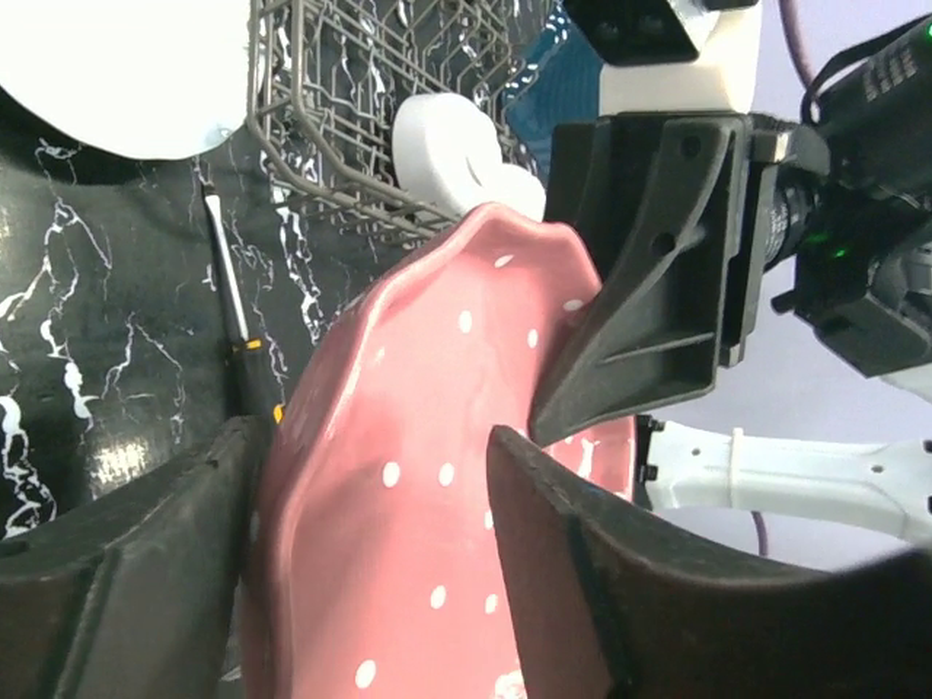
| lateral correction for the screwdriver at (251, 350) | left 74 mm |
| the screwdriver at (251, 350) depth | 378 mm |
